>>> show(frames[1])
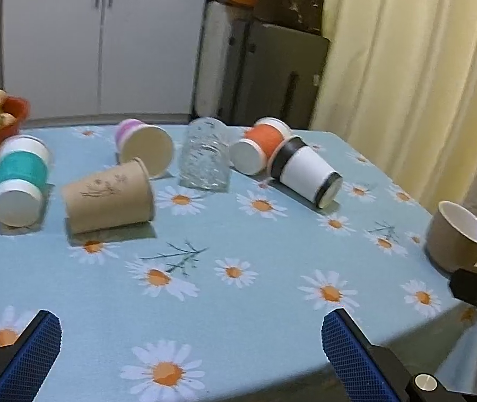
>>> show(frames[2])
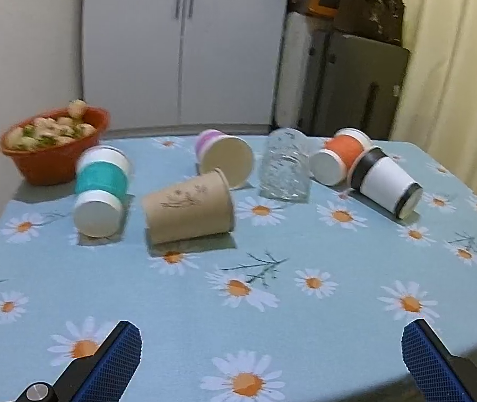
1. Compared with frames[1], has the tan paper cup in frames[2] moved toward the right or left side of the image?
right
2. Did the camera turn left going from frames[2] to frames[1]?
no
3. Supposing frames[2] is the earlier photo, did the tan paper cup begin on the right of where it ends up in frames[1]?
yes
